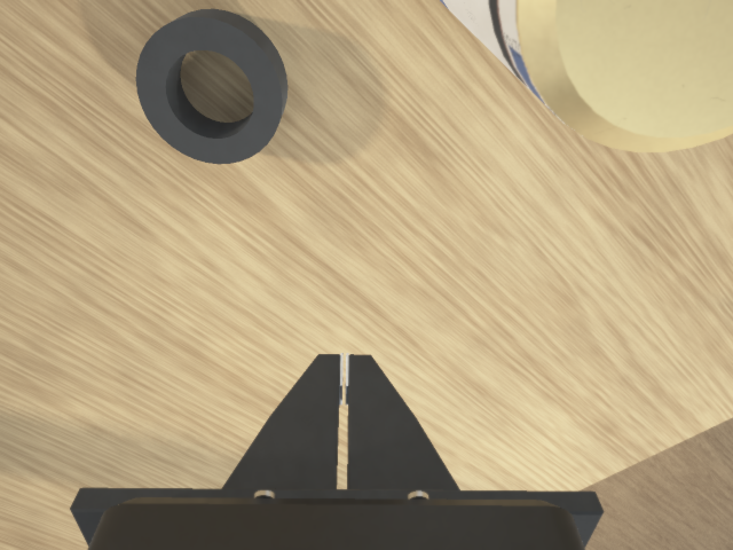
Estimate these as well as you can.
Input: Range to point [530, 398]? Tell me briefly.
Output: The camera is separated from point [530, 398] by 31.3cm.
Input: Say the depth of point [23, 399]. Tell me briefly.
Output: Point [23, 399] has a depth from the camera of 30.6cm.
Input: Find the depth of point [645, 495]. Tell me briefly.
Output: Relative to the camera, point [645, 495] sits at a depth of 190.1cm.
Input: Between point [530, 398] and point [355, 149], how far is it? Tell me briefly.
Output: From point [355, 149] to point [530, 398] it is 19.3cm.
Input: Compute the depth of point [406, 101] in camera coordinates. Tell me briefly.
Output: The range from the camera to point [406, 101] is 20.8cm.
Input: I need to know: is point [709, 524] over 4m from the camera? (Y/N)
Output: N
